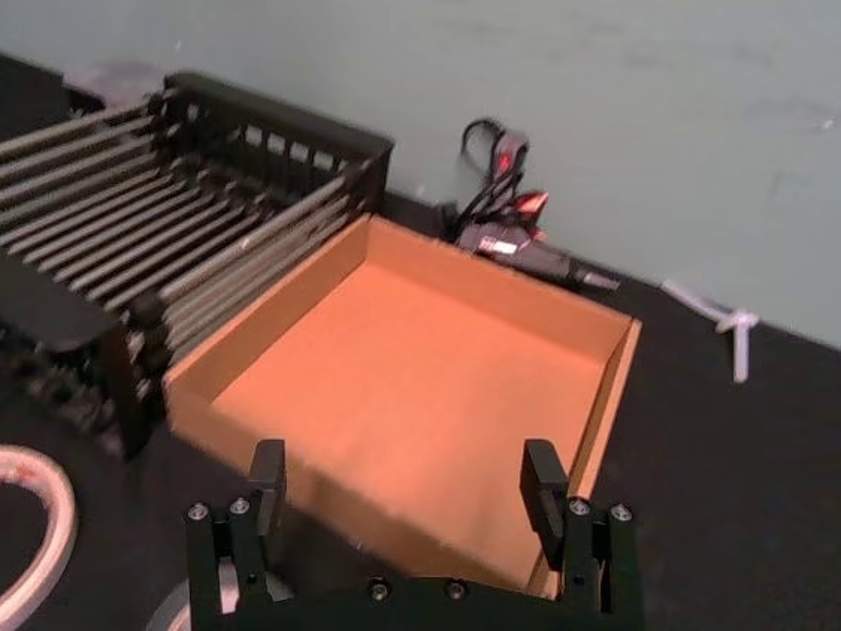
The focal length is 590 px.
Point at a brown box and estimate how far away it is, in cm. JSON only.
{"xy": [402, 361], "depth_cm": 37.2}
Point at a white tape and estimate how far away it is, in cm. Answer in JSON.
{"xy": [24, 467], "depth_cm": 27.5}
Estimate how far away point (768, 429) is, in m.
0.358
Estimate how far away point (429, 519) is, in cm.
28.5
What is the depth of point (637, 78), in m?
0.405
